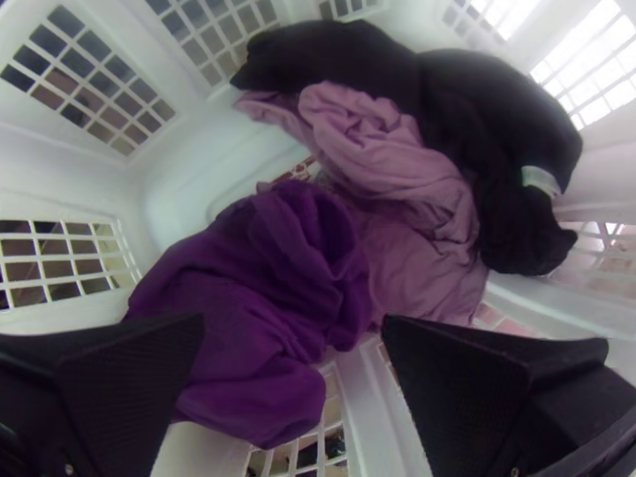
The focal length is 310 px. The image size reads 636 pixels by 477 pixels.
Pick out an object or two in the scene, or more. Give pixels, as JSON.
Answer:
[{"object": "purple t-shirt", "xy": [268, 287]}, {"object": "basket", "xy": [30, 176]}]

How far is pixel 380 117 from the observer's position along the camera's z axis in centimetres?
24.8

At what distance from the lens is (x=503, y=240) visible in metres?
0.230

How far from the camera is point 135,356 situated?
0.060 metres

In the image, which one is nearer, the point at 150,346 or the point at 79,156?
the point at 150,346

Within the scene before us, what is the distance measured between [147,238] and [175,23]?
0.783 ft

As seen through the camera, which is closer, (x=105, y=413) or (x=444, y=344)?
(x=105, y=413)

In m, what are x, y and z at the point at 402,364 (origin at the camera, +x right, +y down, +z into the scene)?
(0.029, 0.042, 0.094)

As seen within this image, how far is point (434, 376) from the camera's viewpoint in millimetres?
75

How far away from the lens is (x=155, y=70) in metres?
0.227

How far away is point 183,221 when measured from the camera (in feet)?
1.048

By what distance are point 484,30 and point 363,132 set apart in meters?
0.202

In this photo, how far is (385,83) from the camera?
246 millimetres

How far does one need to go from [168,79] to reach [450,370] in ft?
1.048

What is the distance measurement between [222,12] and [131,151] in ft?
0.615

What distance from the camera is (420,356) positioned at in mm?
83

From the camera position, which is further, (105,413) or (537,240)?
(537,240)

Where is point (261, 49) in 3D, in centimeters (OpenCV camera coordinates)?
(-5.1, -18.7, 25.5)
